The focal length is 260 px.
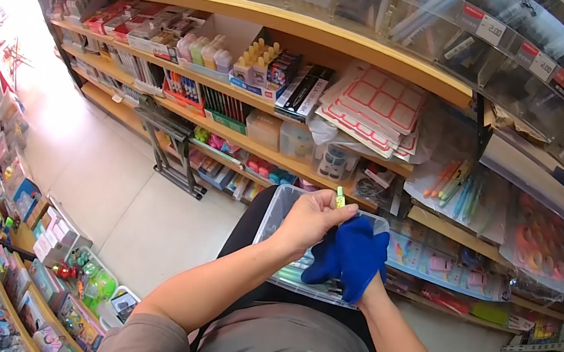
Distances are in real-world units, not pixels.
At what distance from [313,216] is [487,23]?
31.4cm

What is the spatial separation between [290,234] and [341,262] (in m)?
0.082

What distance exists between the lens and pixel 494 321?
74.9 cm

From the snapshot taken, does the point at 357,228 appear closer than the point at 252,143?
Yes

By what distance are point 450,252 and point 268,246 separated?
0.604 metres

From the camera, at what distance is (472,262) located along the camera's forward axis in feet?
1.942

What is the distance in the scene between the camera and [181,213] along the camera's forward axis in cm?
117.7

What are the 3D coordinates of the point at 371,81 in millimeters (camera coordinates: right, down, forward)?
(155, -165, 422)

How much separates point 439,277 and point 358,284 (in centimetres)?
46.0

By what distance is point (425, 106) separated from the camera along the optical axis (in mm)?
473

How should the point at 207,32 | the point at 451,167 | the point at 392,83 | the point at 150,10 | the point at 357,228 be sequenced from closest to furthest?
the point at 357,228
the point at 392,83
the point at 451,167
the point at 207,32
the point at 150,10

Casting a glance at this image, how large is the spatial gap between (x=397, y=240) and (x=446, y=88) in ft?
1.582

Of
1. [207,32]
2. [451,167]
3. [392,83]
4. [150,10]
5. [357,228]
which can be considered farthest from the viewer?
[150,10]

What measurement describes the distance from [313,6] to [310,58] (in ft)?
0.735

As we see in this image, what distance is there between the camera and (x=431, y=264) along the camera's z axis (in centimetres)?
60.6

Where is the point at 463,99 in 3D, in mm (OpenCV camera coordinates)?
(225, -93, 262)

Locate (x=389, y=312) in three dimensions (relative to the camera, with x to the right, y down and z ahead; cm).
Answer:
(13.7, 18.5, 29.5)

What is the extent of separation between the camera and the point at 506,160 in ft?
0.793

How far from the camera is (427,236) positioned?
2.133 ft

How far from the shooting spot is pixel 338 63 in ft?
1.675

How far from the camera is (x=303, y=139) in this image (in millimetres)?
592

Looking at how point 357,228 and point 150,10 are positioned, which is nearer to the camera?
point 357,228

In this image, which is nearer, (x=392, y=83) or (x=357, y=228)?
(x=357, y=228)
